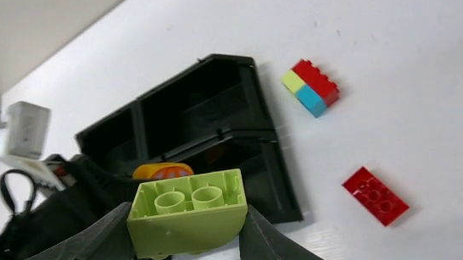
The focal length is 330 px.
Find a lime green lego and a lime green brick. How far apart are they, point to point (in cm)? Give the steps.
Lime green lego: at (190, 214), depth ≈ 13.3 cm
Lime green brick: at (292, 80), depth ≈ 43.0 cm
Offset across the image ≈ 18.2 cm
Depth offset = 43.0 - 13.3 = 29.7 cm
Total distance = sqrt(offset across the image^2 + depth offset^2) = sqrt(18.2^2 + 29.7^2) = 34.8 cm
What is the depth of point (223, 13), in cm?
56.1
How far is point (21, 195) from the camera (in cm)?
75.5
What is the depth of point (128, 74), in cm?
65.5
